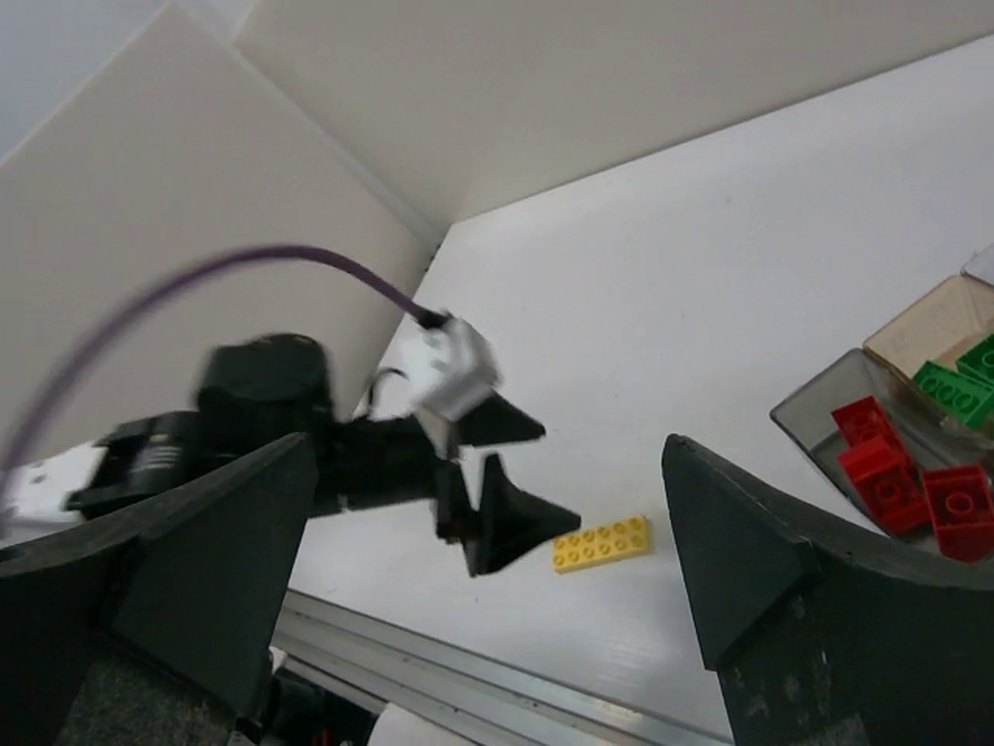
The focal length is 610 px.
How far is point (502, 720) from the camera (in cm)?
52.5
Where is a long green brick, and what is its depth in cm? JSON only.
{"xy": [965, 397], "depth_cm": 40.1}
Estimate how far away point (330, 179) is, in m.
1.06
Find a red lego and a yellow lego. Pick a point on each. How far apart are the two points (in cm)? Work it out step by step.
Red lego: at (878, 473), depth ~ 39.3 cm
Yellow lego: at (623, 540), depth ~ 53.1 cm
Offset across the image ~ 16.3 cm
Depth offset = 53.1 - 39.3 = 13.8 cm
Distance = sqrt(offset across the image**2 + depth offset**2) = sqrt(16.3**2 + 13.8**2) = 21.4 cm
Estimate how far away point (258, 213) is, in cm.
96.3
